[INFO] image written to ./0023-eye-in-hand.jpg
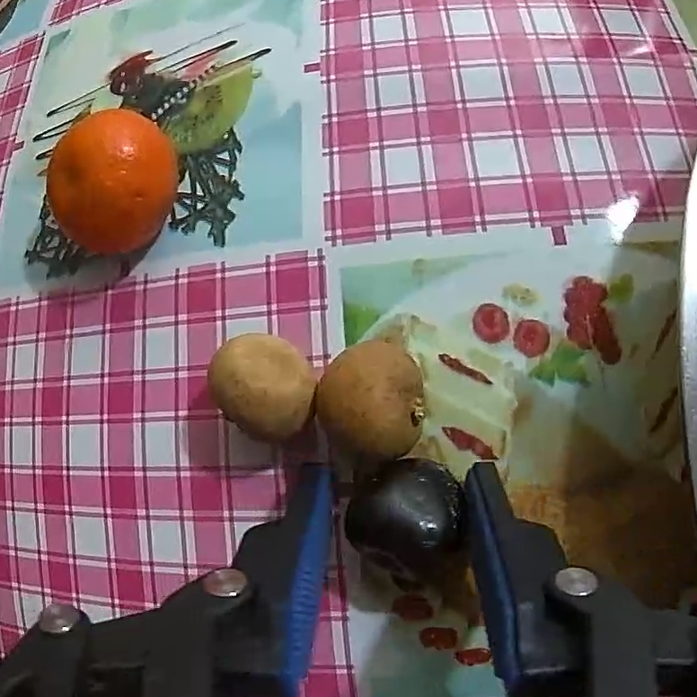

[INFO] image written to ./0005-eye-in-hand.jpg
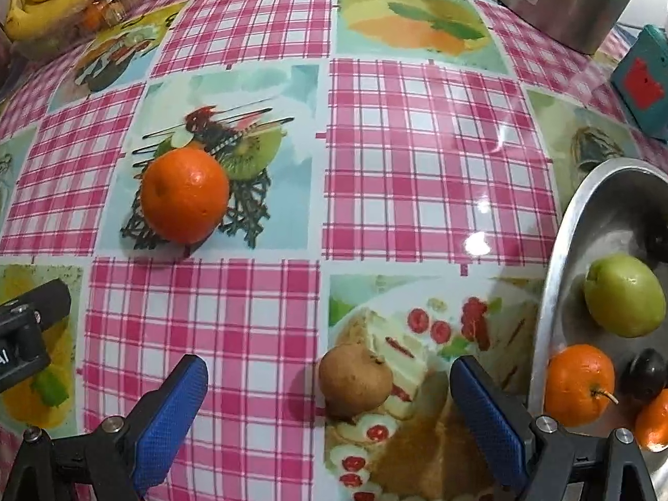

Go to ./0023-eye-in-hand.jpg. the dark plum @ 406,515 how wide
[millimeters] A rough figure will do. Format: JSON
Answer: {"answer_mm": 25}
